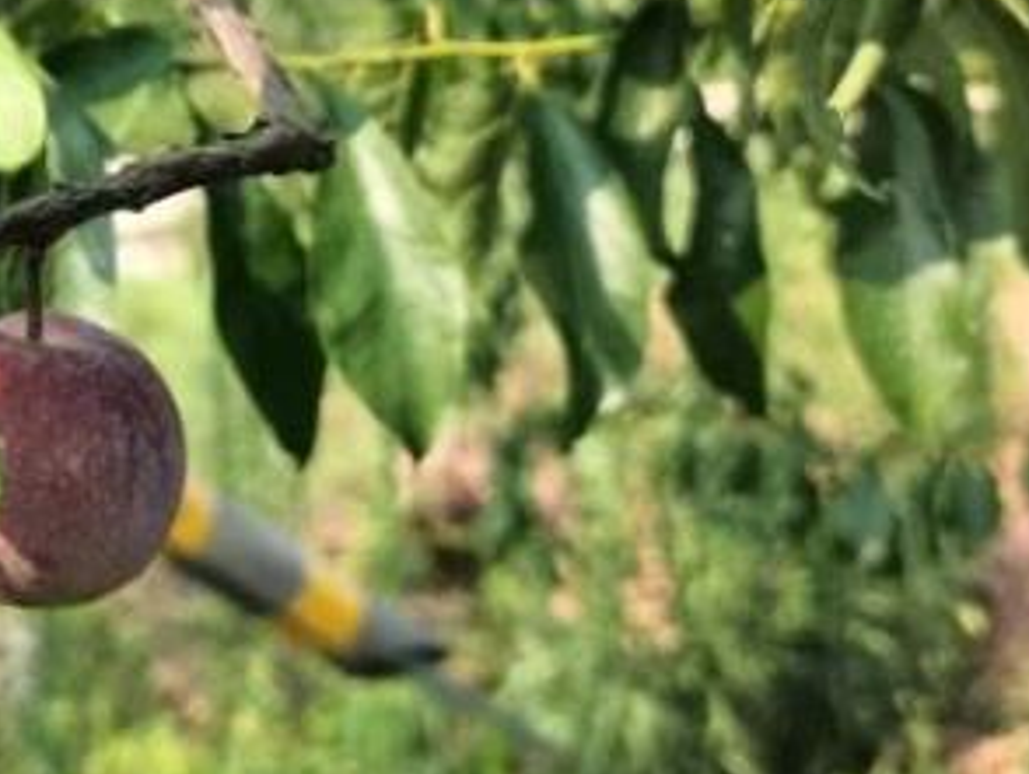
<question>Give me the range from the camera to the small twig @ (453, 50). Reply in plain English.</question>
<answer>About 0.921 meters from the camera.</answer>
